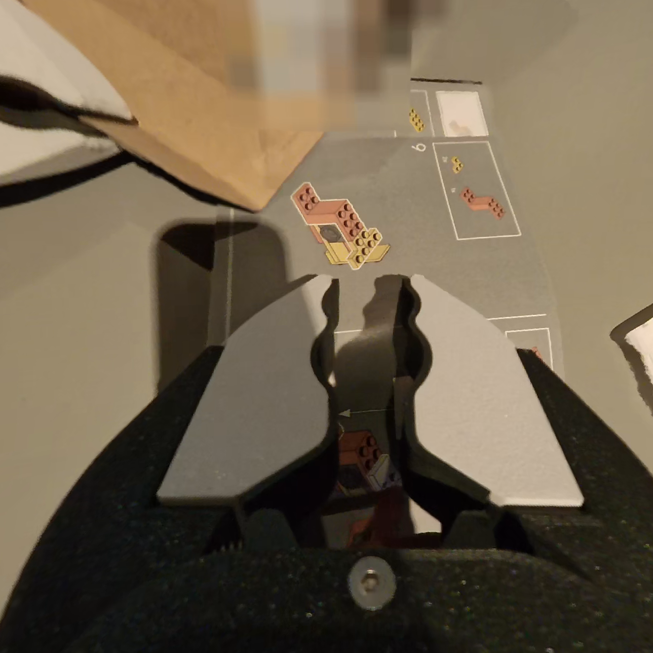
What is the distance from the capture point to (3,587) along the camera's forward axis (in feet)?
0.490

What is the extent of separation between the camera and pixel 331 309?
0.122 m

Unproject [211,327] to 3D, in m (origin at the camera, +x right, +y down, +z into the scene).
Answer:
(-0.038, 0.000, 0.143)

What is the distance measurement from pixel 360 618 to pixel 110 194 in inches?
6.77

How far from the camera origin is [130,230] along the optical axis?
6.56 inches

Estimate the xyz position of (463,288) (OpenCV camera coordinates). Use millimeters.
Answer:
(53, -15, 144)

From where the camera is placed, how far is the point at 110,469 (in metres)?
0.073

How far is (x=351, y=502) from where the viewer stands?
0.521 ft

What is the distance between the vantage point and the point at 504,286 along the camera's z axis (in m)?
0.145

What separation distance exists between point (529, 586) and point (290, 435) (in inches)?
1.71

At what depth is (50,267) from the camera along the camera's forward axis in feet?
0.531

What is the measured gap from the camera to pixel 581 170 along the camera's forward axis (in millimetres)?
194

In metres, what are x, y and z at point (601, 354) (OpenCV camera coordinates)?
(0.138, 0.014, 0.183)

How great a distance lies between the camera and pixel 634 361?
18.5 centimetres
